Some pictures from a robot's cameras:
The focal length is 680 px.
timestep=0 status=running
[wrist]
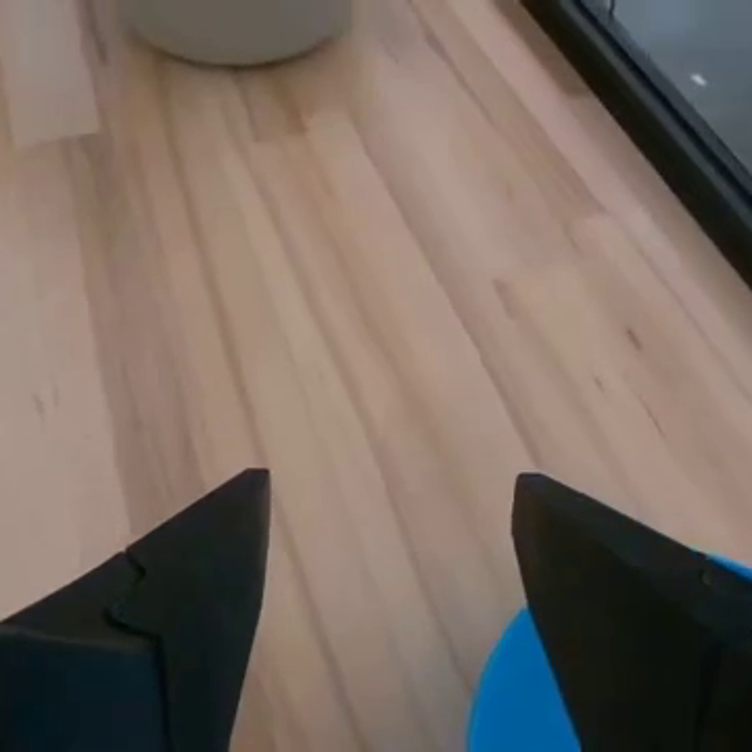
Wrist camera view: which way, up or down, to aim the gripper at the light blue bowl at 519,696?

down

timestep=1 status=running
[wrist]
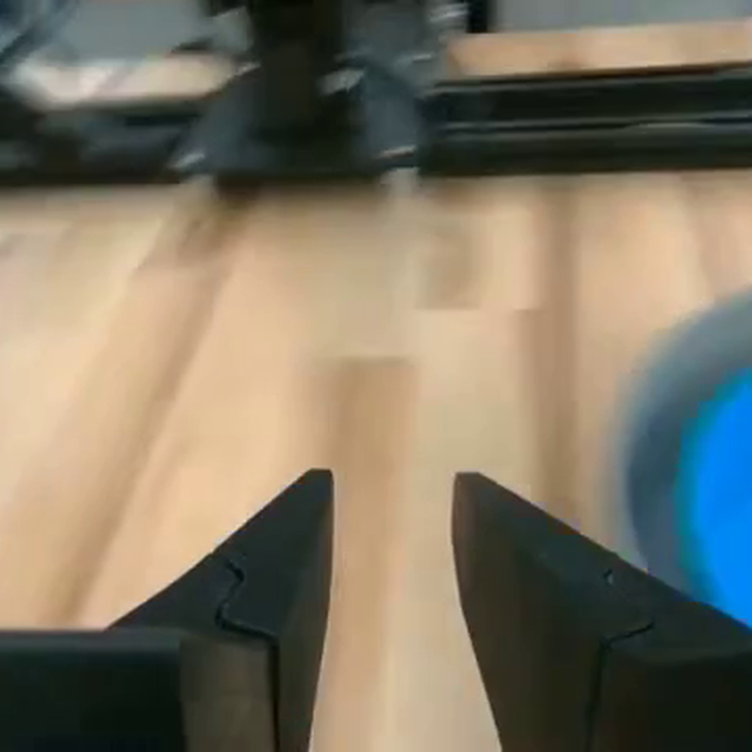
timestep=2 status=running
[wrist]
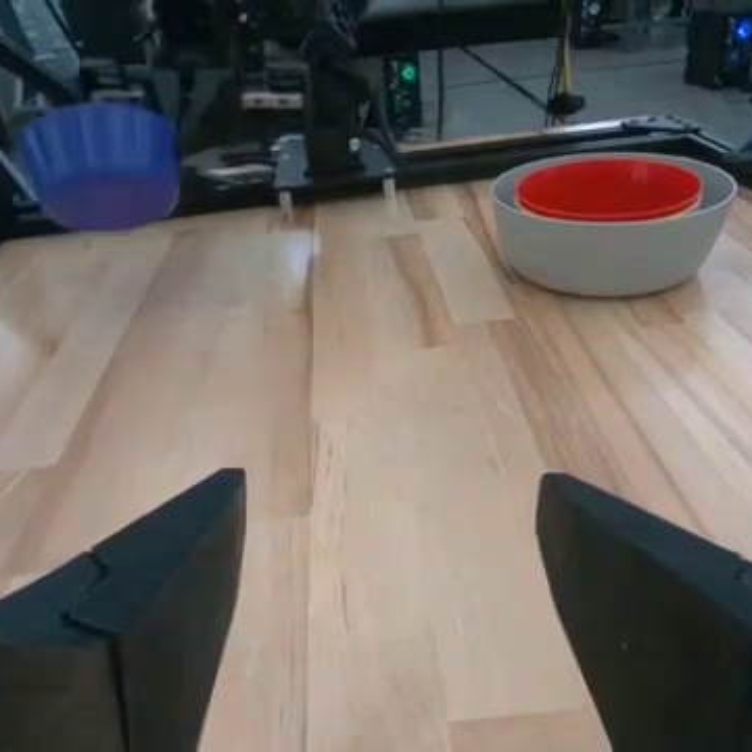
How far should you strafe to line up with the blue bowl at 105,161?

left by 166 millimeters

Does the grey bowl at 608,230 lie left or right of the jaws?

right

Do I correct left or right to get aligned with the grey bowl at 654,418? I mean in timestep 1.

right

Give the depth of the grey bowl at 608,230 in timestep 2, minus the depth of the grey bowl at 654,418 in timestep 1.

242 millimeters

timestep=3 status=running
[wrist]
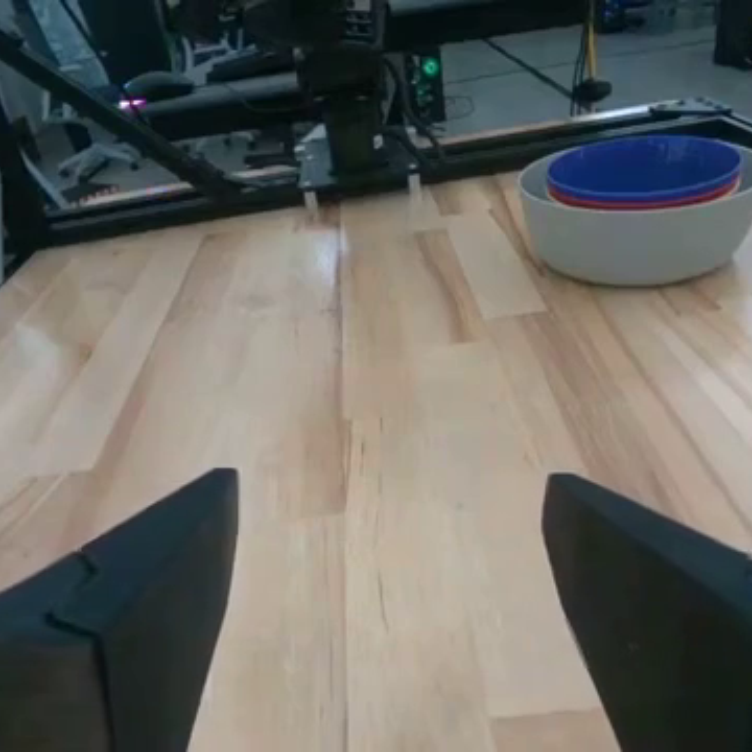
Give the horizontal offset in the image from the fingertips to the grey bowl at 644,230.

right by 174 millimeters

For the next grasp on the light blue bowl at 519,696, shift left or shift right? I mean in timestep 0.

right

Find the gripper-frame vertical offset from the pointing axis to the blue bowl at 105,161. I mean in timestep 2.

up by 34 millimeters

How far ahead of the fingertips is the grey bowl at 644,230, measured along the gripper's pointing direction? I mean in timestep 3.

about 325 millimeters

